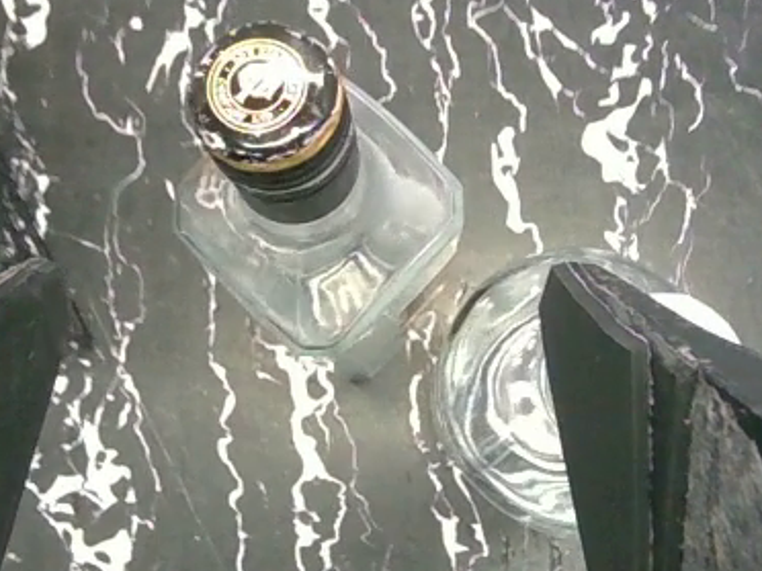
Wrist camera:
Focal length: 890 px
By my estimate, the bottle @ (316, 199) is 18.7 cm from the camera.
The gold label @ (257, 76) is approximately 1.8 cm in width.
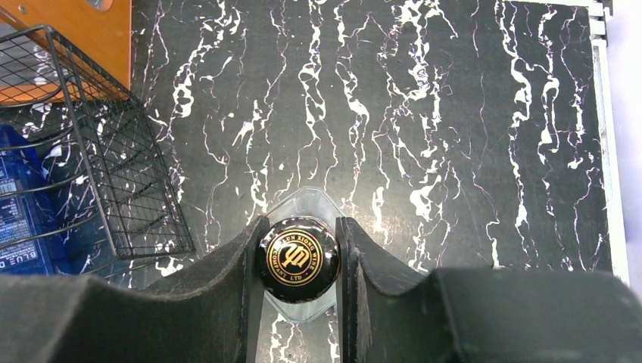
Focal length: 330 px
By my estimate, the blue bottle @ (34, 256) is 30.1 cm from the camera.
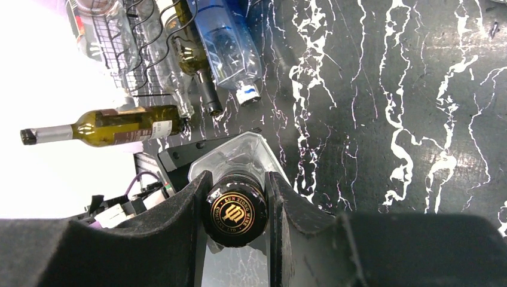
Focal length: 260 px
By my estimate, the gold label @ (233, 212) is 11.0 cm from the camera.
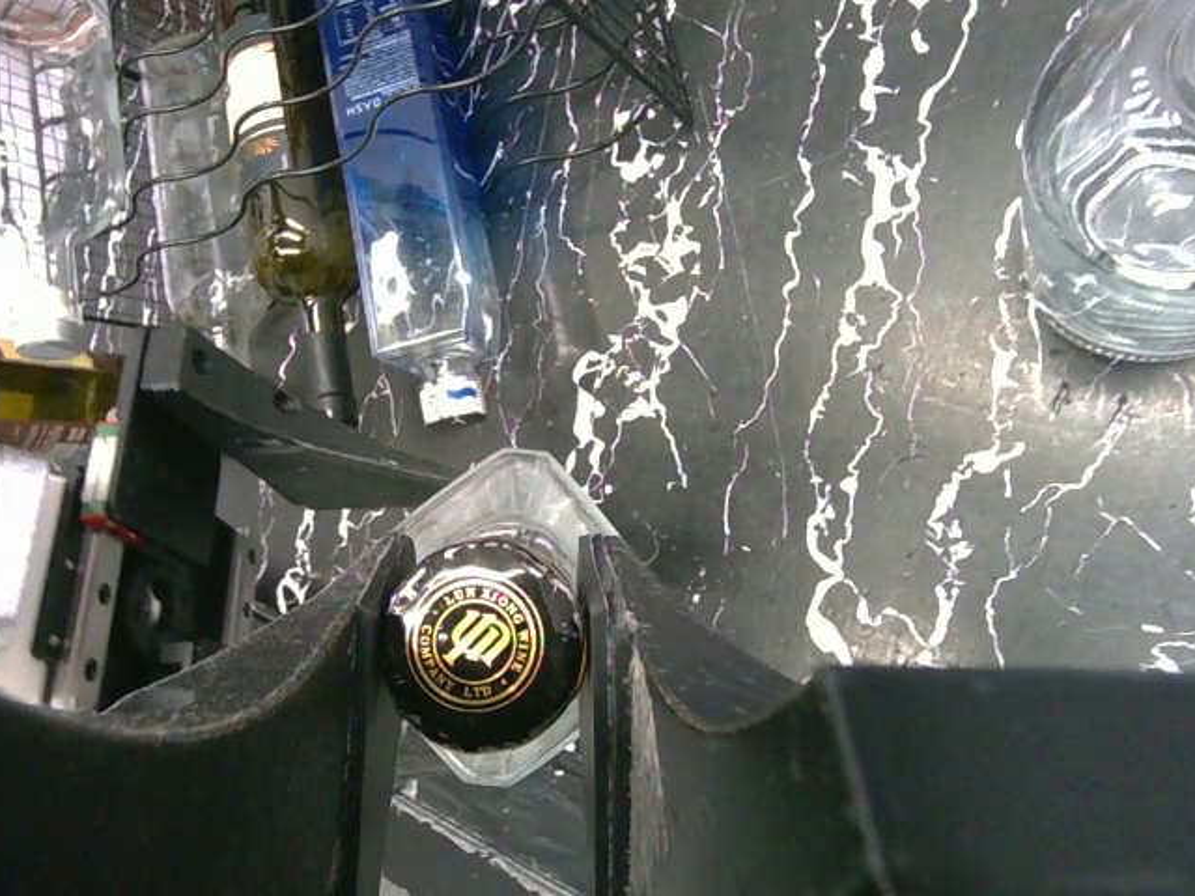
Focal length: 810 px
By my estimate, the gold label @ (478, 644) is 11.1 cm from the camera.
